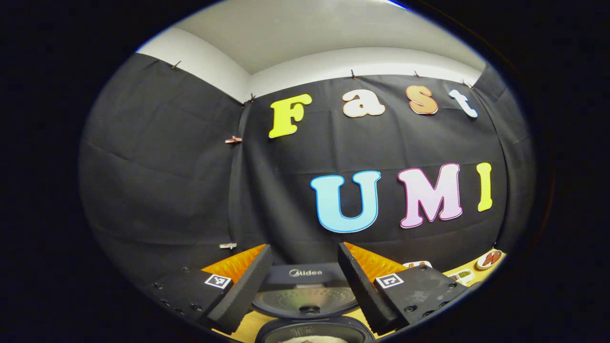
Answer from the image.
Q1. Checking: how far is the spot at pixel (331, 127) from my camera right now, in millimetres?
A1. 805 millimetres

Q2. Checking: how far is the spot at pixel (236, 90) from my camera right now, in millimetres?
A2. 1155 millimetres

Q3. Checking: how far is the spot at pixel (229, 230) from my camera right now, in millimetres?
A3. 769 millimetres

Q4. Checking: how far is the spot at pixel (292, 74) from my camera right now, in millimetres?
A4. 1092 millimetres

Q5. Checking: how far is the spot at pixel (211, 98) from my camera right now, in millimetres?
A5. 776 millimetres

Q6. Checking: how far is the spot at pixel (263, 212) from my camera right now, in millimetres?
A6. 782 millimetres

